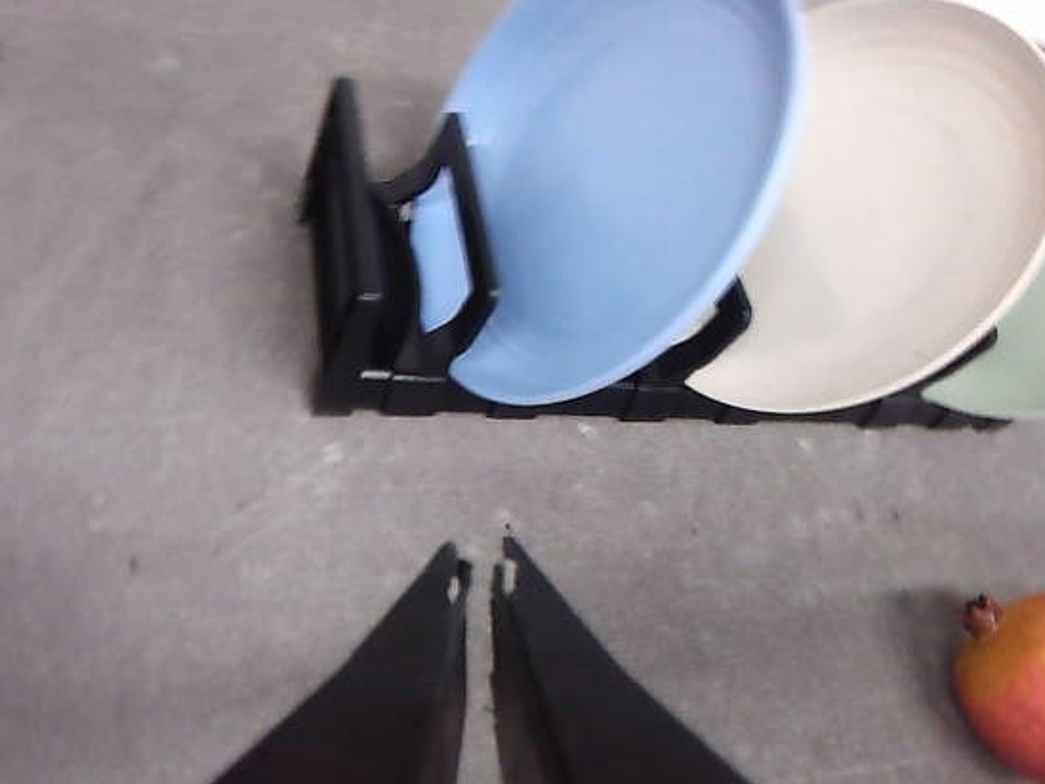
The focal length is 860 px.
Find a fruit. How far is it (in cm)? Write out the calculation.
Pixel: (1013, 657)
Edges: (1010, 605), (1010, 763)
Apparent span = 763 - 605 = 158 px
Physical span ≈ 6.5 cm
Distance from the camera = focal length · physical span / apparent span = 860 · 6.5 / 158 = 35.4 cm
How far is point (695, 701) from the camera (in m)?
0.348
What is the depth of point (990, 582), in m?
0.443
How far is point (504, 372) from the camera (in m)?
0.356
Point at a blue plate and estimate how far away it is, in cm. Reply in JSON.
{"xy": [628, 103], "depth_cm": 36.5}
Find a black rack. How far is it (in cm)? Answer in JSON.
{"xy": [382, 363], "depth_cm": 36.3}
